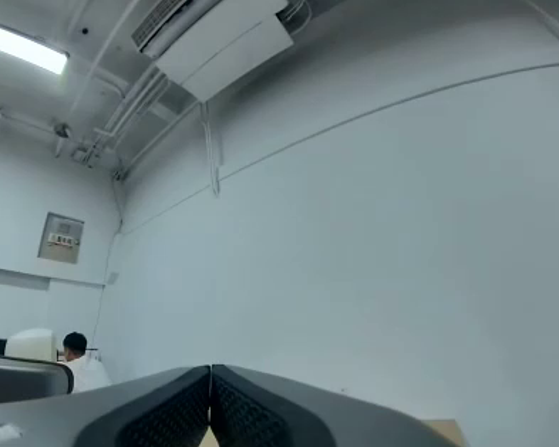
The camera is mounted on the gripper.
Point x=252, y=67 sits 1372mm from the camera.
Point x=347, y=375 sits 738mm from the camera.
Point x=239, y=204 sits 1293mm from the camera.
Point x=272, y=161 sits 1280mm from the camera.
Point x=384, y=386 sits 666mm from the camera.
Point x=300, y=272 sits 985mm from the camera.
